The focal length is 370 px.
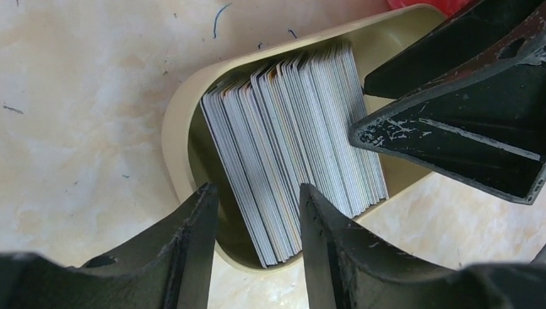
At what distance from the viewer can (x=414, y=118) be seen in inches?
6.45

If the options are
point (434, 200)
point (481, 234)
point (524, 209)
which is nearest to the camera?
point (434, 200)

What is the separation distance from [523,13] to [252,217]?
0.16m

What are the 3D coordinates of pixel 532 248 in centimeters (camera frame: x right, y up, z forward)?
(29.0, -10.5, 41.8)

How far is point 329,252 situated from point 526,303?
0.06 meters

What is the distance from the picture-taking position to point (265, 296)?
0.23 metres

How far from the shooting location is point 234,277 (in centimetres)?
21.4

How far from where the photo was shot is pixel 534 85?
138 mm

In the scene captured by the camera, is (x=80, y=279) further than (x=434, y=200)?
No

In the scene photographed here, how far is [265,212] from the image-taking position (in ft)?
0.54

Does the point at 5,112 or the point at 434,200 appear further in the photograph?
the point at 434,200

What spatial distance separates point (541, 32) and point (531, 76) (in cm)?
2.2

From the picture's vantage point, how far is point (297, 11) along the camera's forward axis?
212 millimetres

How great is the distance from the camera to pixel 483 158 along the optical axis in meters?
0.16

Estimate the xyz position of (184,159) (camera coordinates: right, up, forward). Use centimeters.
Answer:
(-3.6, -0.2, 14.4)

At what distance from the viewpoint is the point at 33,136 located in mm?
150

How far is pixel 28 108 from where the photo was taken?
0.15 m

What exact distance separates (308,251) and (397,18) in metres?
0.15

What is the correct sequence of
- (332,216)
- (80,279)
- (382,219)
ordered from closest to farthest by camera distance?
(80,279)
(332,216)
(382,219)

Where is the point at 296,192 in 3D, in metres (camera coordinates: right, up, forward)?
(0.011, -0.018, 0.170)

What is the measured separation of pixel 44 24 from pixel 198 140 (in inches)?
3.21

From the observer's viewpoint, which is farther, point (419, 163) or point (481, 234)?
point (481, 234)

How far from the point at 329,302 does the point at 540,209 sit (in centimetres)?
43.5
